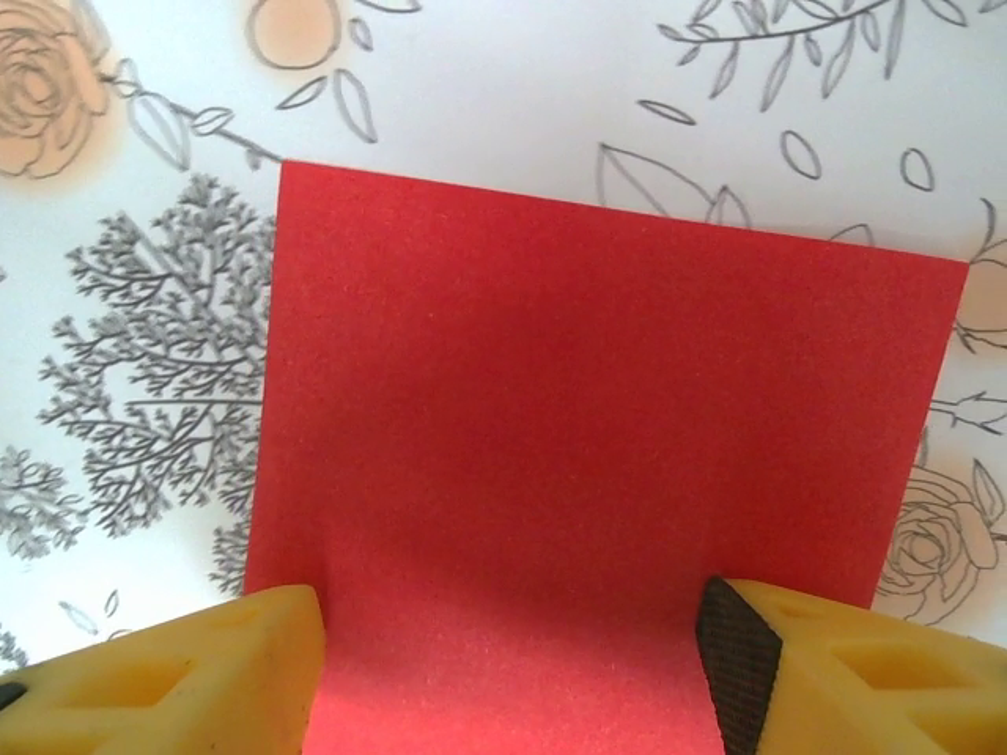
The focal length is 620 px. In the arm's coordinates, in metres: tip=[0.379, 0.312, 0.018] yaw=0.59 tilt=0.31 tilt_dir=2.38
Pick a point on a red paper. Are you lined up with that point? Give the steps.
Red paper: pixel (551, 412)
Spot straight below the gripper: (516, 602)
Gap right in the image ≈ 0.005 m
Gap up in the image ≈ 0.031 m
Image right, in the arm's axes = (cos(yaw), sin(yaw)) = (cos(0.59), sin(0.59)) = (0.831, 0.556)
Image up, in the arm's axes = (-sin(yaw), cos(yaw)) = (-0.556, 0.831)
Move = gap right · image right + gap up · image up = 0.005 · (0.831, 0.556) + 0.031 · (-0.556, 0.831) = (-0.013, 0.029) m
Target = tip + move = (0.379, 0.312) + (-0.013, 0.029) = (0.366, 0.341) m
Length of the move = √((-0.013)² + 0.029²) = 0.032 m
Lined up (within 0.02 m)? 0.032 ≥ 0.02, so no
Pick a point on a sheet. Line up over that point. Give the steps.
Sheet: pixel (159, 110)
Spot straight below the gripper: (516, 602)
Gap right in the image ≈ -0.050 m
Gap up in the image ≈ 0.076 m
Image right, in the arm's axes = (cos(yaw), sin(yaw)) = (cos(0.59), sin(0.59)) = (0.831, 0.556)
Image up, in the arm's axes = (-sin(yaw), cos(yaw)) = (-0.556, 0.831)
Move = gap right · image right + gap up · image up = -0.050 · (0.831, 0.556) + 0.076 · (-0.556, 0.831) = (-0.084, 0.035) m
Target = tip + move = (0.379, 0.312) + (-0.084, 0.035) = (0.295, 0.347) m
Length of the move = √((-0.084)² + 0.035²) = 0.091 m
Lined up before moving (within 0.02 m)? 0.091 ≥ 0.02, so no
